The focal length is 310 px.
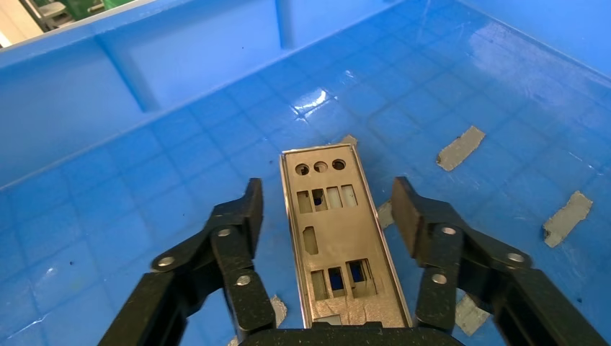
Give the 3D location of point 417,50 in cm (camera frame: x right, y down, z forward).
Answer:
(9.7, -11.1, 27.4)

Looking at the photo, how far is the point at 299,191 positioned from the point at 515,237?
0.127 meters

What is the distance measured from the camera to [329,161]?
0.186 m

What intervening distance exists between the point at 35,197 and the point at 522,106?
0.343 m

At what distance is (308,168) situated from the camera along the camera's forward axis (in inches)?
7.27

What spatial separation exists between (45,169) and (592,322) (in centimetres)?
32.8

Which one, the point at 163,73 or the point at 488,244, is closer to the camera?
the point at 488,244

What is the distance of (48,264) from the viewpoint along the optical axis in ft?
0.564

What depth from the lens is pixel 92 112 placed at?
0.659 feet

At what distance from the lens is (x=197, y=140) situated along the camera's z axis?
0.718ft

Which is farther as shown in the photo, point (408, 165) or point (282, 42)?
point (282, 42)

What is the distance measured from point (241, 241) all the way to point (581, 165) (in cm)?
22.9

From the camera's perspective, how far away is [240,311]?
3.19 inches

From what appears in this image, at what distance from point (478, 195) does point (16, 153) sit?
28.5cm

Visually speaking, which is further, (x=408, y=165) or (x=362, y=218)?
(x=408, y=165)

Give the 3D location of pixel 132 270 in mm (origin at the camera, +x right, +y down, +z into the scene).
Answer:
(-95, 51, 170)

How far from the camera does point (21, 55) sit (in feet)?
0.537

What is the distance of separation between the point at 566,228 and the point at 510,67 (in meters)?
0.147

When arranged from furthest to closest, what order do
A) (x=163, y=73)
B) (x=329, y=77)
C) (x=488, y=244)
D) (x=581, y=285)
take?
(x=329, y=77), (x=163, y=73), (x=581, y=285), (x=488, y=244)

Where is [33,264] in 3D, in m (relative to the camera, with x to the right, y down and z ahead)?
(-0.151, 0.048, 0.172)

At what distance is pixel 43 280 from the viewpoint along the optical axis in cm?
16.7

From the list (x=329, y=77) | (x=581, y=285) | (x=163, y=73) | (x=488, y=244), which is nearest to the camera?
(x=488, y=244)

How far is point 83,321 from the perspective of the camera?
0.156 m
